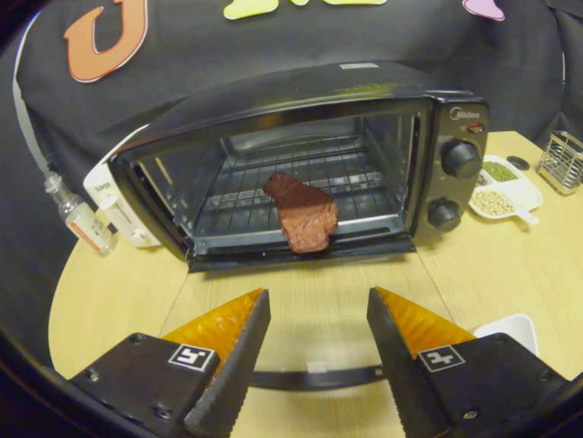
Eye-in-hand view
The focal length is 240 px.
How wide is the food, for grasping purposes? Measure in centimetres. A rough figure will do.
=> 6
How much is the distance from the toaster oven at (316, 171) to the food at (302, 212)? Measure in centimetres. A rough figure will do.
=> 13
